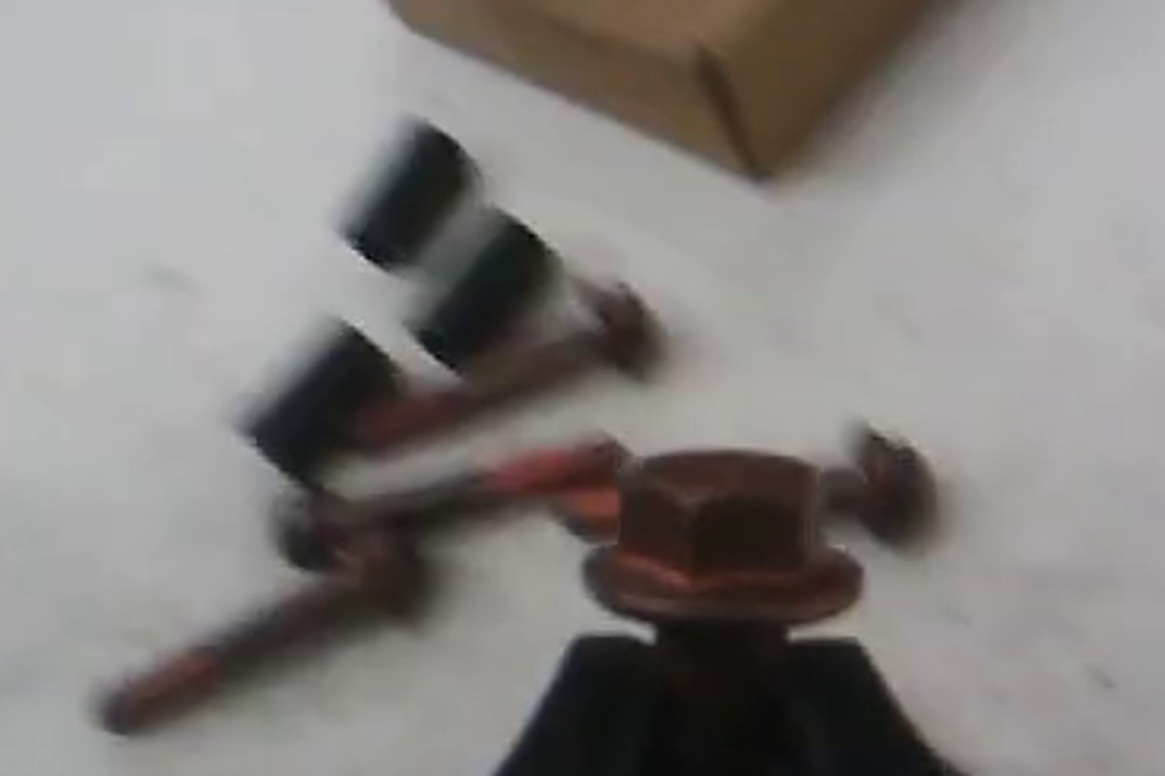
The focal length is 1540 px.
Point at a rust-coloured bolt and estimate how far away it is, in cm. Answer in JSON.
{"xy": [378, 584], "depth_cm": 32.3}
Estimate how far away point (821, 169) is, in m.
0.365
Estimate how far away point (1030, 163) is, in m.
0.345
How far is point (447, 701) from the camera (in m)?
0.306
